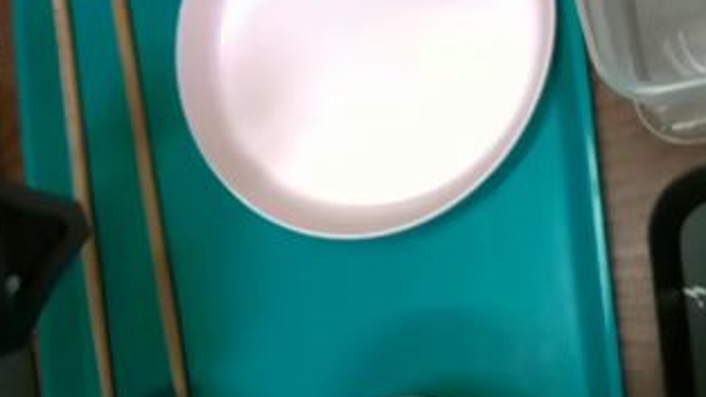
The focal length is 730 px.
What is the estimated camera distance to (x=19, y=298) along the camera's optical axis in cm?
26.2

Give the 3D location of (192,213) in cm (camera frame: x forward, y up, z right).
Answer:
(40.0, -0.9, -8.0)

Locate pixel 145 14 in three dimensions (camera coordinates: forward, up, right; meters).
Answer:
(0.426, 0.097, -0.107)

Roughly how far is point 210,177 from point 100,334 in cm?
10.6

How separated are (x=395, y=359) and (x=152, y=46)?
0.703ft

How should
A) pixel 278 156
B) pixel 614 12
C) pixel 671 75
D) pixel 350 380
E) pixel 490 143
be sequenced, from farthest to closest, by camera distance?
pixel 278 156, pixel 350 380, pixel 490 143, pixel 671 75, pixel 614 12

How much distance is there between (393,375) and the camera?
341mm

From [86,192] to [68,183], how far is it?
15mm

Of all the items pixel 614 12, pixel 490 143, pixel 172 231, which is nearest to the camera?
pixel 614 12

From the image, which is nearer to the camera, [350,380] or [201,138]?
[350,380]

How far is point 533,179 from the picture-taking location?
1.051 feet

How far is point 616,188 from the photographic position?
11.93 inches

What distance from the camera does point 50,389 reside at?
0.416 m

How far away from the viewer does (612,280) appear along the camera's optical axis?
299 mm

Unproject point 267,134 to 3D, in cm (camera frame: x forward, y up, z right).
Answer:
(38.3, 3.1, -4.0)

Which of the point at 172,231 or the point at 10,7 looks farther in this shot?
the point at 10,7

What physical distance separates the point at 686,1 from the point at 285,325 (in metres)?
0.238

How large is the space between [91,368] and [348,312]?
0.158 m

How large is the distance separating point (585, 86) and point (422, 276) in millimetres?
112

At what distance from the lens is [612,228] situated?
0.991 feet

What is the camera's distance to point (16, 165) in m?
0.460

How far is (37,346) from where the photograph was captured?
44.7 cm

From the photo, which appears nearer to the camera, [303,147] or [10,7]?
[303,147]
